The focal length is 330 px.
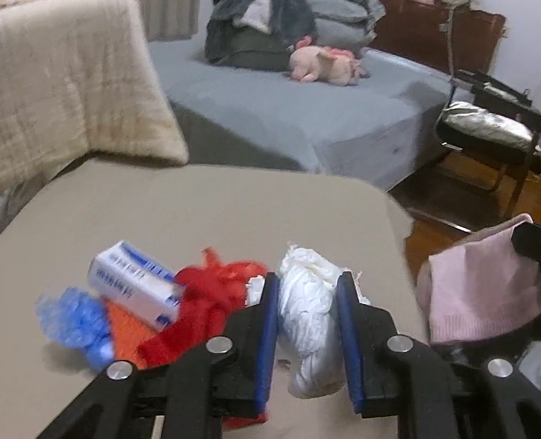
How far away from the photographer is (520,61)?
166.1 cm

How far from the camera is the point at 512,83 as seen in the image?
1780 millimetres

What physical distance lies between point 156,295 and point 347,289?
0.685 feet

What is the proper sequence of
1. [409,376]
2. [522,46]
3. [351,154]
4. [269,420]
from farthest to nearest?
[522,46], [351,154], [269,420], [409,376]

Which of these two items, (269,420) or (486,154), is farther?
(486,154)

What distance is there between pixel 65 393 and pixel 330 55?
1.361 metres

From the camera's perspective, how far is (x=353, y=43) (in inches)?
52.79

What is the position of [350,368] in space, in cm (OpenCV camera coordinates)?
(2.1, 4.1, 8.1)

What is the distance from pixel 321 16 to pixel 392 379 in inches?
62.66

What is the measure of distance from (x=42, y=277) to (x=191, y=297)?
0.719 feet

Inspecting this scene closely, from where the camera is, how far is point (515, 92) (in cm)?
119.4

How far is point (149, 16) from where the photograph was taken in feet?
6.886

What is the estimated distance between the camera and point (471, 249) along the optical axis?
17.6 centimetres

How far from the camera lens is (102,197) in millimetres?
462

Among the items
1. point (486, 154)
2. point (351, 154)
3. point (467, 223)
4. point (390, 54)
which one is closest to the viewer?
point (351, 154)

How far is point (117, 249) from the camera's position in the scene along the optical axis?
30.2cm

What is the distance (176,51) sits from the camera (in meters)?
1.637

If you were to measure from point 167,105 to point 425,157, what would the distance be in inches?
50.96

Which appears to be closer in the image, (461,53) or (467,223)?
(467,223)

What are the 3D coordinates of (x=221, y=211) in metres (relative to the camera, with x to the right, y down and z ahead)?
(-0.068, -0.010, 0.461)

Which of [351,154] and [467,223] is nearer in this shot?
[351,154]

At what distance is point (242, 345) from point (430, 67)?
2.627 meters

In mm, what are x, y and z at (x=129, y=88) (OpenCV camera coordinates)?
(-234, -206, 469)
